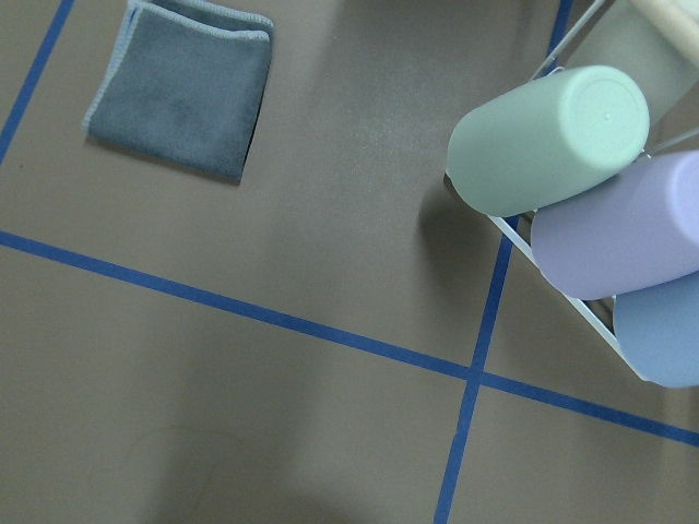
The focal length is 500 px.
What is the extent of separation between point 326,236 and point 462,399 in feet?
0.524

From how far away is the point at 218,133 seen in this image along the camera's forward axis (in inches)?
15.21

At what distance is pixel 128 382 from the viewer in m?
0.365

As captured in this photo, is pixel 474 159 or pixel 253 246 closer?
pixel 474 159

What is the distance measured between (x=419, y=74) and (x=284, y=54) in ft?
0.368

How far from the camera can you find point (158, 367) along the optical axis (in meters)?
0.368

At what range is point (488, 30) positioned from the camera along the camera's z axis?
426 millimetres

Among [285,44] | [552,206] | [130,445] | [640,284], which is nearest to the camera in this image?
[640,284]

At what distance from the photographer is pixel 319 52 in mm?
413

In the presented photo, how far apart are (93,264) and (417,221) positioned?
0.248 m

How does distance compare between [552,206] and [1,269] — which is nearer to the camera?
[552,206]

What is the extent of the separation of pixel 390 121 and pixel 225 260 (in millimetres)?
171

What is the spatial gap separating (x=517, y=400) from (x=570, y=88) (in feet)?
0.756

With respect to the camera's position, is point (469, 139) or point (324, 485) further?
point (324, 485)

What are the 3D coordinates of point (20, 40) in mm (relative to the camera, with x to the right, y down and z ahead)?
(-265, -176, 402)

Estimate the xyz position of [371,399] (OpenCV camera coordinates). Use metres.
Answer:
(0.015, 0.102, 0.373)

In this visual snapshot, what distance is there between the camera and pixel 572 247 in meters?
0.300

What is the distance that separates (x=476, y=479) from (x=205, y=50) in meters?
0.386

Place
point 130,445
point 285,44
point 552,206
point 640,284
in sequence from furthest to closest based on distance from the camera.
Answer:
point 285,44
point 130,445
point 552,206
point 640,284

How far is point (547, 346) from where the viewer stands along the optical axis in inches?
15.19

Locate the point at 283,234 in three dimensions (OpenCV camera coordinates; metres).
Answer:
(-0.052, -0.020, 0.389)

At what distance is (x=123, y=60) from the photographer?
39.1 cm

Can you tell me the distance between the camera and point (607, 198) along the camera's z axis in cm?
27.4
